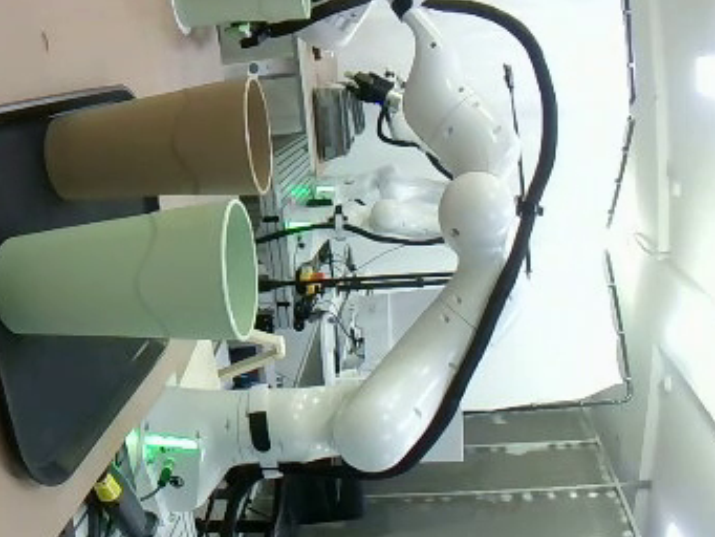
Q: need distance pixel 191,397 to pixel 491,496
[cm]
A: about 374 cm
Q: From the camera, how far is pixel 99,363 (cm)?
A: about 62 cm
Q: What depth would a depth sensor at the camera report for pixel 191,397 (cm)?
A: about 105 cm
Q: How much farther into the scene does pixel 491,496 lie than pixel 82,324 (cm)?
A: about 400 cm
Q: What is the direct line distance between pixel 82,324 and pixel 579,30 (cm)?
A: about 322 cm
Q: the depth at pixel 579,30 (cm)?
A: about 322 cm
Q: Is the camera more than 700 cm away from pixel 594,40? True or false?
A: false
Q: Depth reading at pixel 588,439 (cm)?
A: about 484 cm
